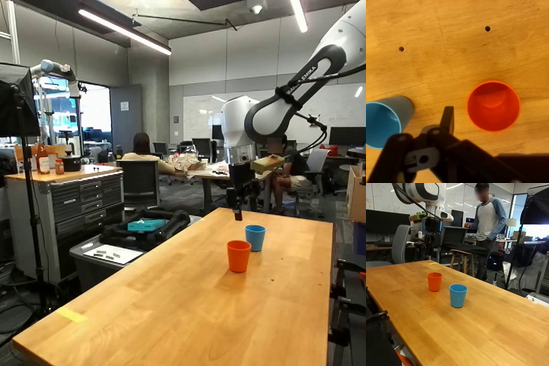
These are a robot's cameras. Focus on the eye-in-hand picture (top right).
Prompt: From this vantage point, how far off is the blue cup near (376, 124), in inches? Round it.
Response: 13 in

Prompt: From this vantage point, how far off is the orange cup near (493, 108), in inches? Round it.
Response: 14 in

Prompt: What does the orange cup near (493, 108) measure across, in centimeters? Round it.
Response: 8 cm

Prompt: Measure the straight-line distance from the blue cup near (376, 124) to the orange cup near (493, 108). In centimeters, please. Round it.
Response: 22 cm

